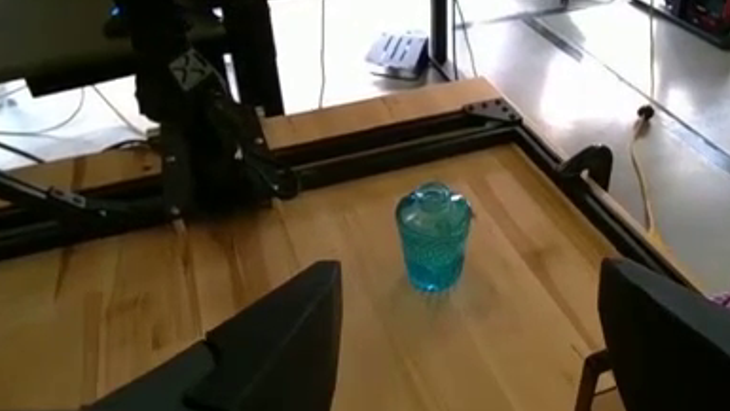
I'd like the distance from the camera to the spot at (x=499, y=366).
51.3 cm

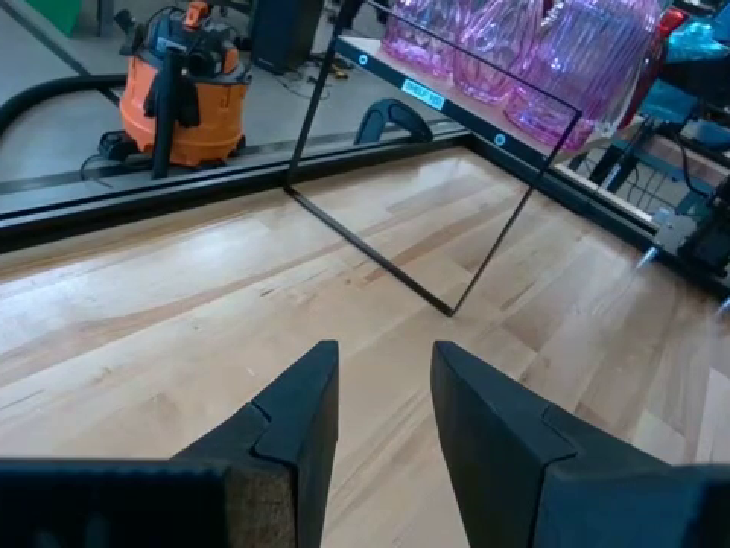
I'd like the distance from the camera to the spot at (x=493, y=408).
7.4 cm

